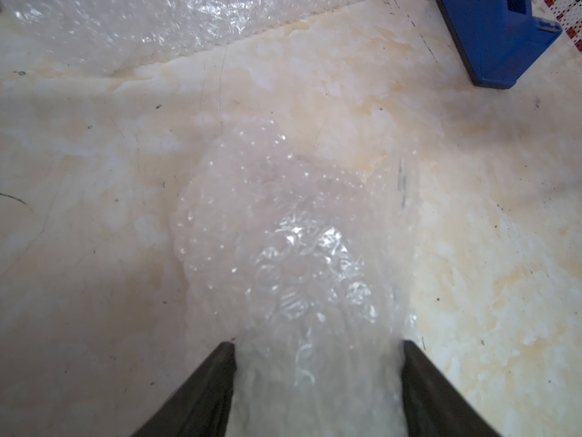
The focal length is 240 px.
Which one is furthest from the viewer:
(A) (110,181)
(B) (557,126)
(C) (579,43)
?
(C) (579,43)

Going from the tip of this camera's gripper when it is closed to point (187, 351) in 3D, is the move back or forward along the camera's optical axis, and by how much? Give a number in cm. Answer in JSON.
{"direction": "forward", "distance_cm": 4.0}

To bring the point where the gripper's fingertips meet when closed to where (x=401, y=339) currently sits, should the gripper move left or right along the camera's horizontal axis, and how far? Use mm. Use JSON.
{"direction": "right", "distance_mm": 33}

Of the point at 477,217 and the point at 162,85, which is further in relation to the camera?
the point at 477,217

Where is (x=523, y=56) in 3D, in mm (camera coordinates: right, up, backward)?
(247, 161, -234)

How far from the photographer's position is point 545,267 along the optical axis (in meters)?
0.20

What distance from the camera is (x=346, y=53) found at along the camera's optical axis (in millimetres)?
231

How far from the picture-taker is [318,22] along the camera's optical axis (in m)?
0.24

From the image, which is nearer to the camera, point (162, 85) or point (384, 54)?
point (162, 85)

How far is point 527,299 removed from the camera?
0.623 feet

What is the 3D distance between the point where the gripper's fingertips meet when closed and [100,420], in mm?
107

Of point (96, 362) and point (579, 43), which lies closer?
point (96, 362)

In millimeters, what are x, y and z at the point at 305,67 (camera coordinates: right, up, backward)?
(14, 124, -214)

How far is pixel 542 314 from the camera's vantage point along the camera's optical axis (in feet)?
0.62

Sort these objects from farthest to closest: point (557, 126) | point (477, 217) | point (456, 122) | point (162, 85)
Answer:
point (557, 126), point (456, 122), point (477, 217), point (162, 85)

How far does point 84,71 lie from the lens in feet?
0.56

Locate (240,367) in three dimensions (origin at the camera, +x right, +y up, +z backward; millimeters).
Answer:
(-17, -48, -86)

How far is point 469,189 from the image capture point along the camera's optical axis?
21.3 cm

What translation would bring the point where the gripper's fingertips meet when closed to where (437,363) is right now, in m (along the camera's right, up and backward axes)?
(0.092, -0.044, -0.064)

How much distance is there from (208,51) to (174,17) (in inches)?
1.22

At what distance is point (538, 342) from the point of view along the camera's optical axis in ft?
0.59

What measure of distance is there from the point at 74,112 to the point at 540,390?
0.37 meters

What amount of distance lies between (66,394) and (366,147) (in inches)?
8.89

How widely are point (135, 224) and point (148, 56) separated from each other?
113mm

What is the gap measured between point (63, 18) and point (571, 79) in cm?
59.1

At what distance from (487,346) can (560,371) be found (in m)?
0.07

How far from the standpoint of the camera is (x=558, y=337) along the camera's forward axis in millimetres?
186
